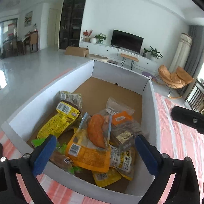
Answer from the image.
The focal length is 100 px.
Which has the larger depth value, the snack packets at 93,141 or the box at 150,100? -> box
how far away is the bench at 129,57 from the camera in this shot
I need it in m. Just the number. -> 2.218
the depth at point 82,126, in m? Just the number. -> 0.253
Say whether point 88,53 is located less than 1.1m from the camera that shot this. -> no
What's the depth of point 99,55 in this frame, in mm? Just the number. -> 2562
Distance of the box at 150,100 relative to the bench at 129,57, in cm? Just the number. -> 227.1
